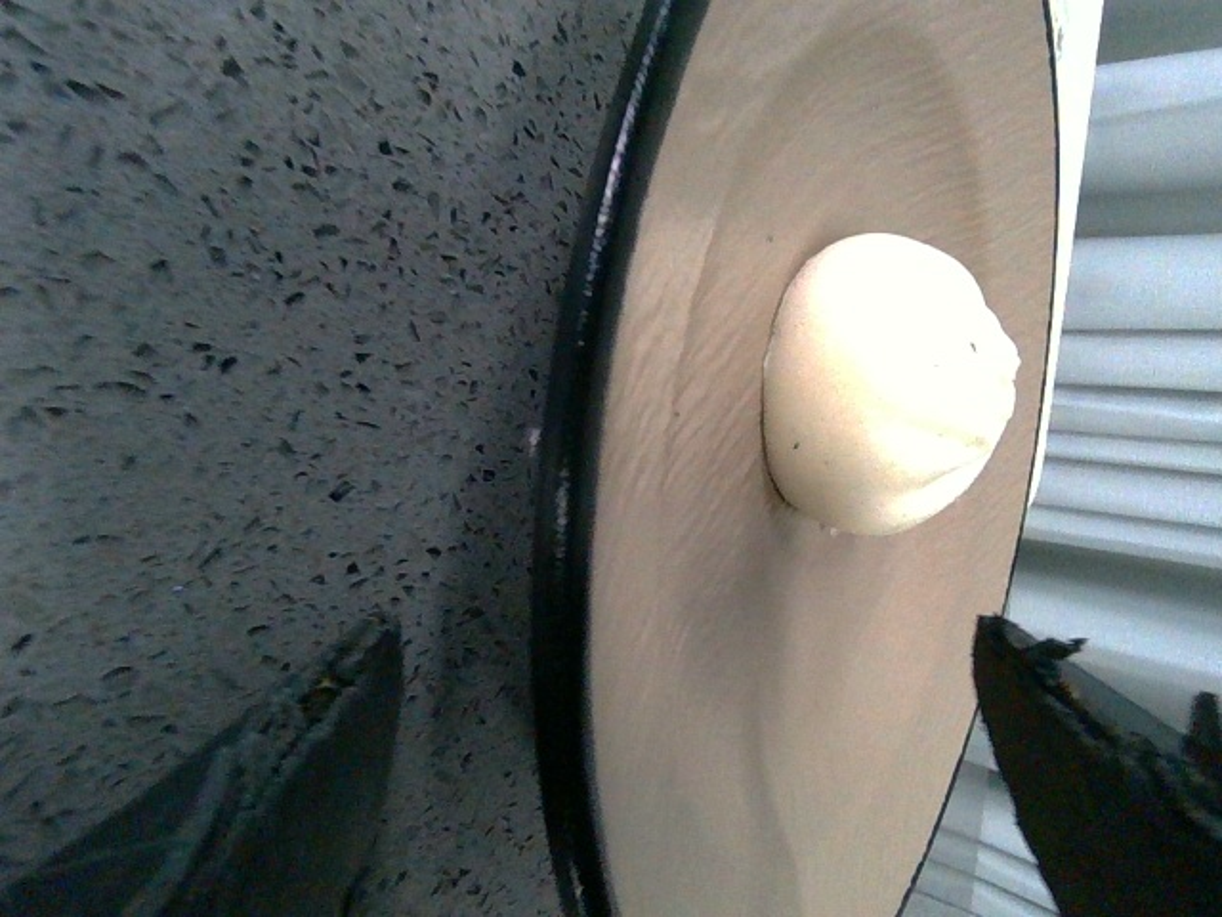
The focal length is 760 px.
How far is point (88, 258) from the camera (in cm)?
7.5
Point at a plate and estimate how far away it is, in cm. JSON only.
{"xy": [688, 631], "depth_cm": 12.9}
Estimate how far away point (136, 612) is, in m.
0.082
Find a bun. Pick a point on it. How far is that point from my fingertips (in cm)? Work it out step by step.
Where the fingertips would meet: at (671, 638), depth ~ 10.0 cm
Bun: at (888, 383), depth ~ 12.5 cm
Ahead = object depth - fingertip depth = 12.5 - 10.0 = 2.5 cm
Right of the fingertips ~ 3.8 cm
Down from the fingertips ~ -3.7 cm
Straight-line distance = sqrt(ahead**2 + right**2 + down**2) = sqrt(2.5**2 + 3.8**2 + (-3.7)**2) = 5.9 cm
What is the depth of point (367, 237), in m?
0.099
